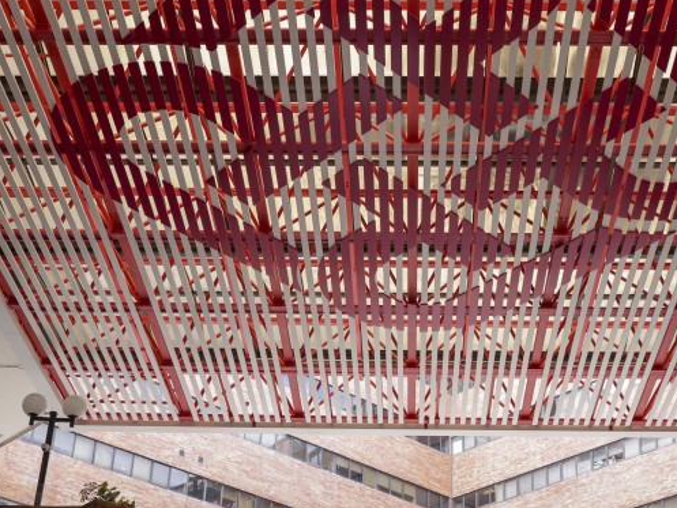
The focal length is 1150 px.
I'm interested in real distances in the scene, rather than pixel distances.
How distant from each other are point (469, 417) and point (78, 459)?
17.1 m

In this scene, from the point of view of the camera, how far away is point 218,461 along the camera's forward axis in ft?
109

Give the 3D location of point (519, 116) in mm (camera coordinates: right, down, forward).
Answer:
(1605, -1217, 10175)

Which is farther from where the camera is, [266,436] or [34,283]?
[266,436]

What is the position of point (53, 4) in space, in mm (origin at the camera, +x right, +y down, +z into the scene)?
(-2329, -2038, 9421)

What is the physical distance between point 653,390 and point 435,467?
25431 millimetres

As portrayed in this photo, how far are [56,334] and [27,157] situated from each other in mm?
3935

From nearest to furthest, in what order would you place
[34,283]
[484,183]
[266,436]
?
1. [484,183]
2. [34,283]
3. [266,436]

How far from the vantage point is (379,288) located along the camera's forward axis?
13088mm

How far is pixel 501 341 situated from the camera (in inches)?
568

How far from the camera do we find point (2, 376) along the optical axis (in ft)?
55.4

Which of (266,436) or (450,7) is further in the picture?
(266,436)

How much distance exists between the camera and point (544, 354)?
48.4 feet

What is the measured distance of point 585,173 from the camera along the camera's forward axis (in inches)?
430

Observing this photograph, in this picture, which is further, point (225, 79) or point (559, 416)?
point (559, 416)

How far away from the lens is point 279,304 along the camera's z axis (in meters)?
13.7

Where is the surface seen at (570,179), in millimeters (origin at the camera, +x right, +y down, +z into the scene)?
(2219, -717, 10993)

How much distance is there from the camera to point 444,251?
40.5 ft

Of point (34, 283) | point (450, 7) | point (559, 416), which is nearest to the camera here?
point (450, 7)

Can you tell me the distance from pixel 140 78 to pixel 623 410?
914cm

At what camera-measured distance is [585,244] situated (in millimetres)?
12214

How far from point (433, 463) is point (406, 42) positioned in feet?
106

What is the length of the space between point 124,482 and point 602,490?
14.5 m
